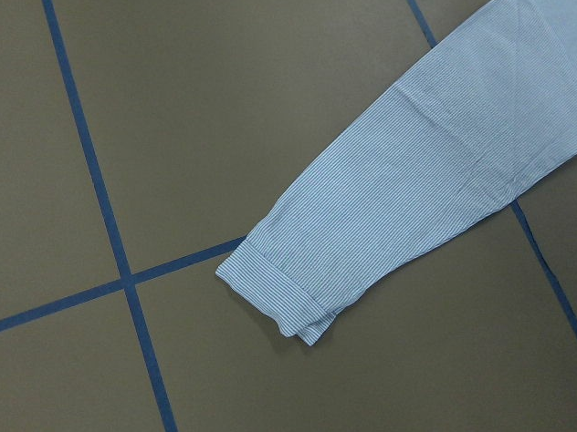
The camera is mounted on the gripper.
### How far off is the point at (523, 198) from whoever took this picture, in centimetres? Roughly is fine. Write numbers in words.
forty-six centimetres

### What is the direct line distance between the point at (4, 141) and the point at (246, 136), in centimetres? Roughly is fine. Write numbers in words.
twenty-four centimetres

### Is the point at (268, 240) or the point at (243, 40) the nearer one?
the point at (268, 240)

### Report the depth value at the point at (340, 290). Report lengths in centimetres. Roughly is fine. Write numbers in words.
forty centimetres

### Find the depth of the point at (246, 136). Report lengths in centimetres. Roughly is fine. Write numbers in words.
forty-five centimetres

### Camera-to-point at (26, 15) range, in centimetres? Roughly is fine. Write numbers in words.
forty-six centimetres

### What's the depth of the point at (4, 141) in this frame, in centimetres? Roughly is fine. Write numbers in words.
forty-two centimetres

